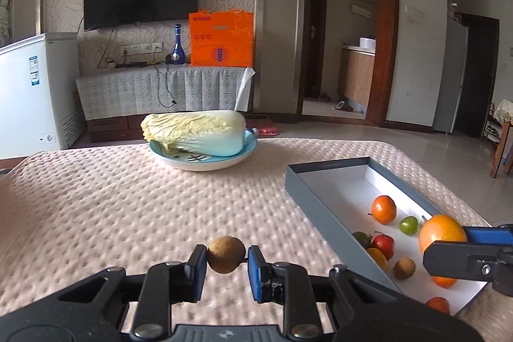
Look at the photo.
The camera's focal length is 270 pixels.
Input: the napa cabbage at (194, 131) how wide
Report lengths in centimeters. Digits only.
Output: 7.6
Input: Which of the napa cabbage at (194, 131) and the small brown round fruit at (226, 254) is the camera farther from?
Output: napa cabbage
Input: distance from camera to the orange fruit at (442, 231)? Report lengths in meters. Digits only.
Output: 0.110
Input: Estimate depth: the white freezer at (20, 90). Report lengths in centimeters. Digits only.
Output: 128.9
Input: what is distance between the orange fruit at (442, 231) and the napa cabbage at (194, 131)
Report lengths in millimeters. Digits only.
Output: 413
